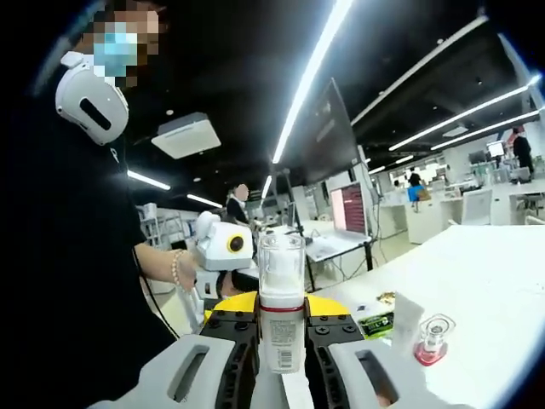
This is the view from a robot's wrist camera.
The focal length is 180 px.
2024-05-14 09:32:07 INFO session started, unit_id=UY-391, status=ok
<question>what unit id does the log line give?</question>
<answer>the unit id in the log is UY-391.</answer>
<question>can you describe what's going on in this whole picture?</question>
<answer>it's a wide-angle view of a big bright office or lab with a dark ceiling and long strip lights. a gripper in front is holding a clear and white bottle near a white table, and a masked person in dark clothes stands on the left. there are desks, screens and a few other people in the background.</answer>
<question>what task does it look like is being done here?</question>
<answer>it looks like someone is using a gripper to pick up or move a bottle at a white table.</answer>
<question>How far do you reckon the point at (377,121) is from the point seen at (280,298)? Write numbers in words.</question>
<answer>Fifteen feet</answer>
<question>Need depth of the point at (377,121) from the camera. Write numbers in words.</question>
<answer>Eleven feet</answer>
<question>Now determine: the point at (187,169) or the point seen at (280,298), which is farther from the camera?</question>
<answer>The point at (187,169)</answer>
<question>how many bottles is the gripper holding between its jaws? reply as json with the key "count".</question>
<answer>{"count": 1}</answer>
